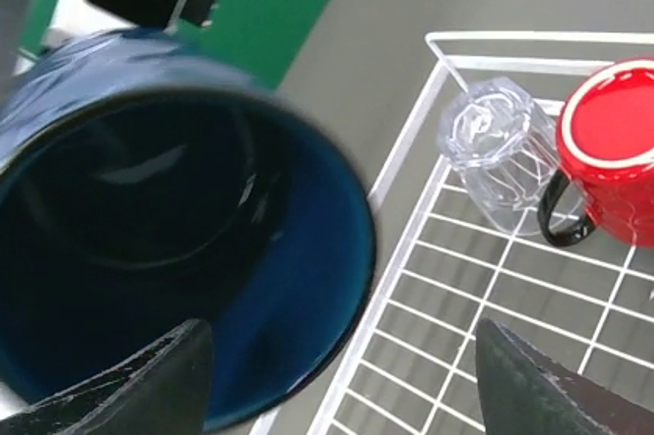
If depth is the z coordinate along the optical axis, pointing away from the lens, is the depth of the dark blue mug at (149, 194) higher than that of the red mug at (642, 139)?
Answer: no
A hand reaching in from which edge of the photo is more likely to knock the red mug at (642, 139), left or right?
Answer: right
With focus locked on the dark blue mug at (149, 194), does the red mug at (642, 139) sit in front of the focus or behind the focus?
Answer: behind the focus
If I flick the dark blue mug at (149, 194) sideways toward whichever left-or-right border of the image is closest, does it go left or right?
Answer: left
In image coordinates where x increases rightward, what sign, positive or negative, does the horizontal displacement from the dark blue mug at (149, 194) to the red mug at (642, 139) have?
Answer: positive
